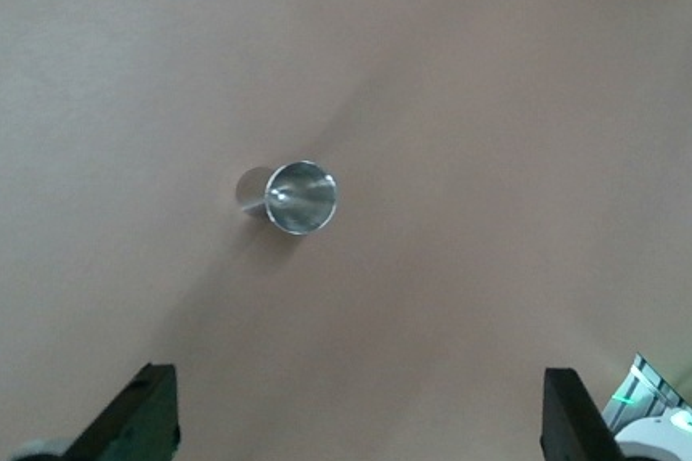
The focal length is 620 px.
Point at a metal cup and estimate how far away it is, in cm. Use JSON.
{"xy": [294, 193], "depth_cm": 46.9}
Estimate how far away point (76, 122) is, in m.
0.449
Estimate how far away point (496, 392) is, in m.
0.595
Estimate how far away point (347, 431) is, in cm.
52.7
